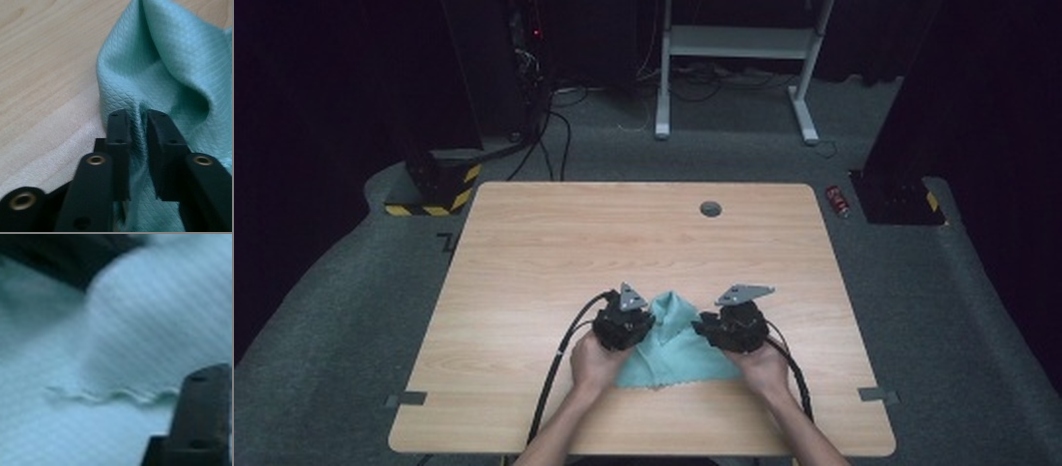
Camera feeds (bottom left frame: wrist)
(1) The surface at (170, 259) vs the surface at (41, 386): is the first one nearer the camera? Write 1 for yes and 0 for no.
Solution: 1
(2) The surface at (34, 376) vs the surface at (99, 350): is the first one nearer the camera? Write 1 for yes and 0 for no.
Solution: 0
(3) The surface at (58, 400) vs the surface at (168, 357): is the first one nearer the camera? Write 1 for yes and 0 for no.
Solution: 0
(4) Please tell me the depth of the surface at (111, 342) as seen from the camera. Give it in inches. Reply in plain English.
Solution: In this image, the depth of the surface at (111, 342) is roughly 5.3 inches.
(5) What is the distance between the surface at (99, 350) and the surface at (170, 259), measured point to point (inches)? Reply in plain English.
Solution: Measured in 3D, the distance from the surface at (99, 350) to the surface at (170, 259) is 1.2 inches.
